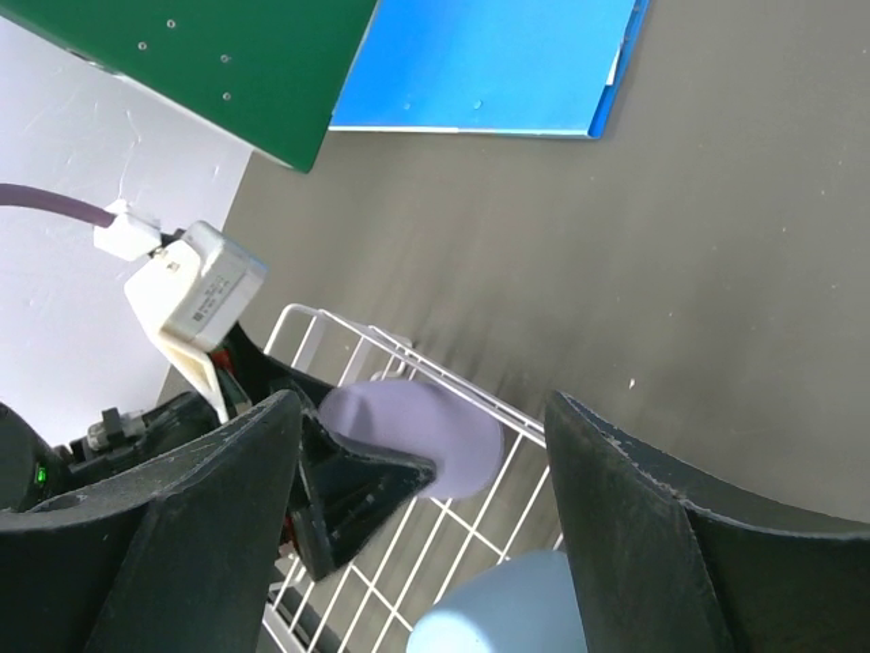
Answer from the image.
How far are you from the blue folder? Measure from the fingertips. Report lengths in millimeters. 408 millimeters
